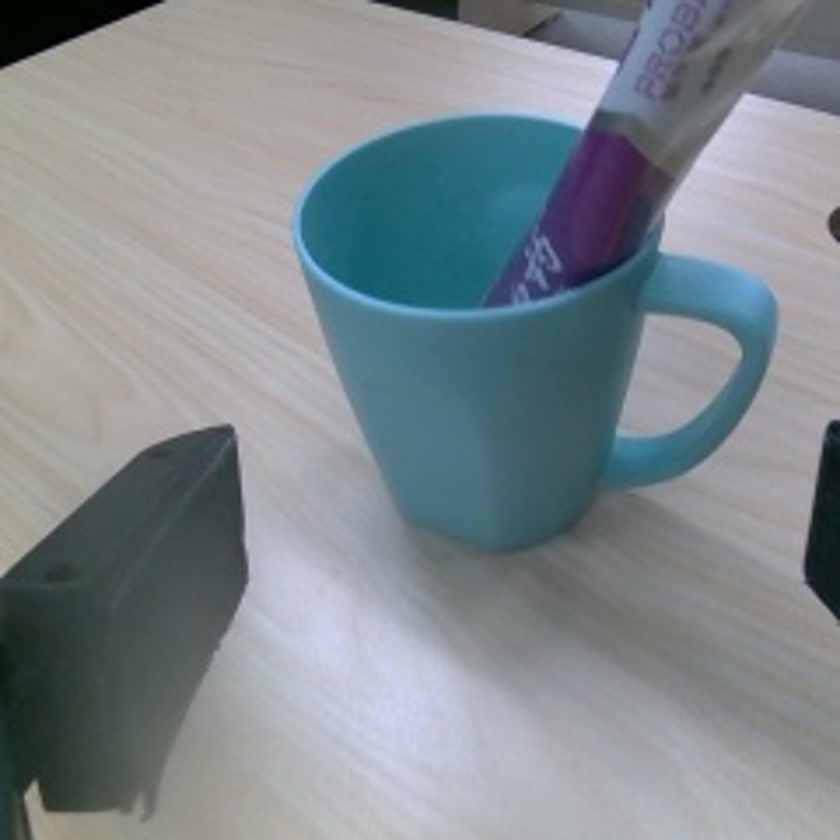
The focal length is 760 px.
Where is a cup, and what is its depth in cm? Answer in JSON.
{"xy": [484, 390], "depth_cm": 17.0}
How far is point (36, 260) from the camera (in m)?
0.360
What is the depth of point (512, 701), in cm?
20.0
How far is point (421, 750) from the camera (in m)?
0.193
